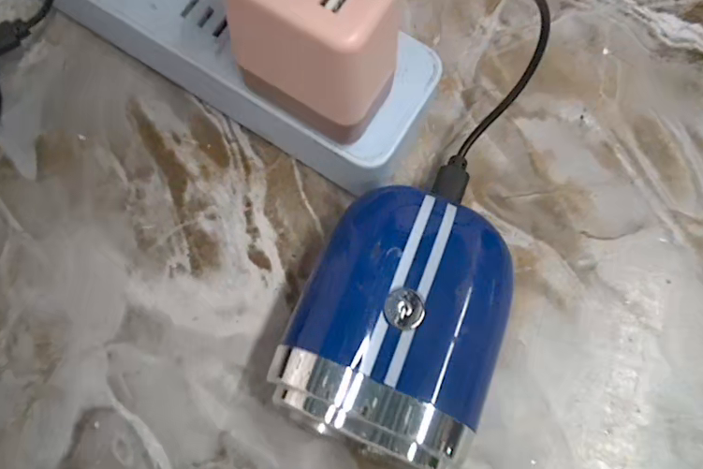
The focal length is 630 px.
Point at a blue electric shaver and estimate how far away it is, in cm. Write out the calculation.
Pixel: (392, 342)
Edges: (355, 443), (451, 202)
Size in the image = √((451 - 355)² + (443 - 202)²) = 259 px
Real size ≈ 6.4 cm
Distance from the camera = focal length × real size / size in the image = 630 × 6.4 / 259 = 15.6 cm
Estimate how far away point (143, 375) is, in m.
0.189
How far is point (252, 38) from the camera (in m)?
0.161
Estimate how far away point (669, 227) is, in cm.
20.5
